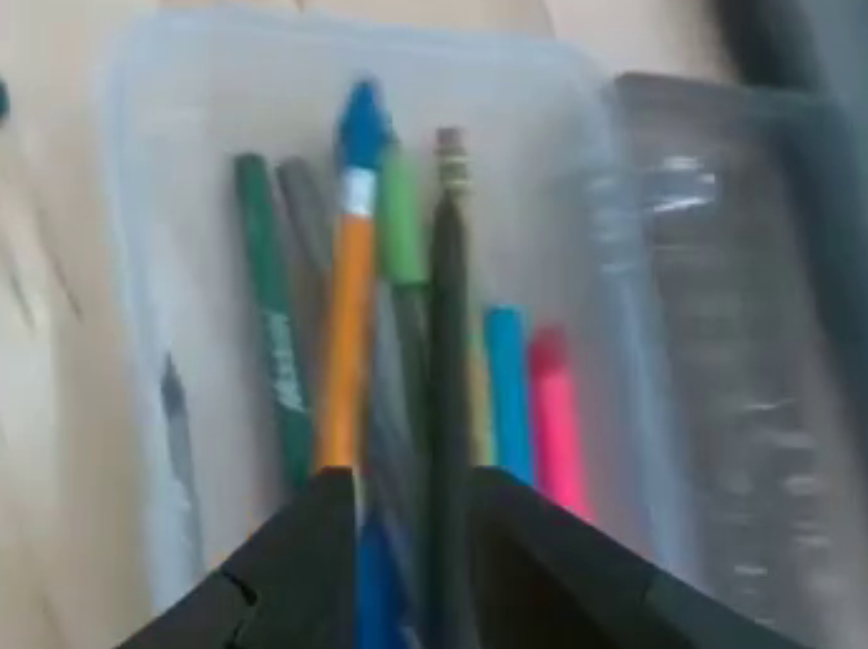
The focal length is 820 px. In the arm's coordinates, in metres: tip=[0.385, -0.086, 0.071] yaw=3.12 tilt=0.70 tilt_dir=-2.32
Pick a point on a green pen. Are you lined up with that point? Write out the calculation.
Green pen: pixel (272, 295)
Where the gripper would land if lowered vertically: (199, 488)
Gap right in the image ≈ 0.013 m
Gap up in the image ≈ 0.043 m
Image right, in the arm's axes = (cos(yaw), sin(yaw)) = (cos(3.12), sin(3.12)) = (-1.000, 0.022)
Image up, in the arm's axes = (-sin(yaw), cos(yaw)) = (-0.022, -1.000)
Move = gap right · image right + gap up · image up = 0.013 · (-1.000, 0.022) + 0.043 · (-0.022, -1.000) = (-0.014, -0.043) m
Target = tip + move = (0.385, -0.086) + (-0.014, -0.043) = (0.371, -0.129) m
Distance to move = √((-0.014)² + (-0.043)²) = 0.045 m
Lined up (within 0.02 m)? 0.045 ≥ 0.02, so no
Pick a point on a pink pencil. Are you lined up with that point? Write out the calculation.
Pink pencil: pixel (559, 433)
Where the gripper would land if lowered vertically: (199, 488)
Gap right in the image ≈ 0.095 m
Gap up in the image ≈ 0.014 m
Image right, in the arm's axes = (cos(yaw), sin(yaw)) = (cos(3.12), sin(3.12)) = (-1.000, 0.022)
Image up, in the arm's axes = (-sin(yaw), cos(yaw)) = (-0.022, -1.000)
Move = gap right · image right + gap up · image up = 0.095 · (-1.000, 0.022) + 0.014 · (-0.022, -1.000) = (-0.095, -0.012) m
Target = tip + move = (0.385, -0.086) + (-0.095, -0.012) = (0.290, -0.098) m
Distance to move = √((-0.095)² + (-0.012)²) = 0.096 m
Lined up (within 0.02 m)? 0.096 ≥ 0.02, so no
